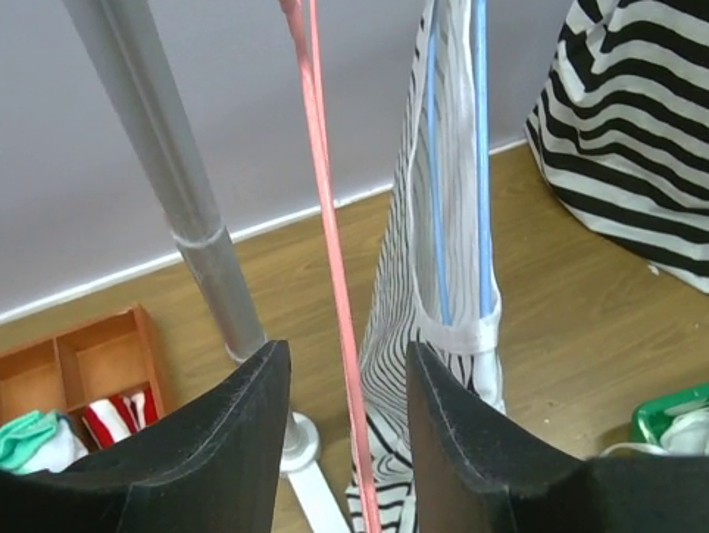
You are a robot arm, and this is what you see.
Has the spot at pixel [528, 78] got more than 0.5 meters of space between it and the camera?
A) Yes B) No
A
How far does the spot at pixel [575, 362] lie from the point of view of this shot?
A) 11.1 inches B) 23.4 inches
B
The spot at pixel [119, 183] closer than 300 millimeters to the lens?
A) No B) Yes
A
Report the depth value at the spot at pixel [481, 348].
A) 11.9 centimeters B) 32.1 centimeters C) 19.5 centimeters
C
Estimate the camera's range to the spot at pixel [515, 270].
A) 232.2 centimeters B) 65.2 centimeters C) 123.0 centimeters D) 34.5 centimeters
B
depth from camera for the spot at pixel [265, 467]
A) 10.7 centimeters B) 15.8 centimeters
A
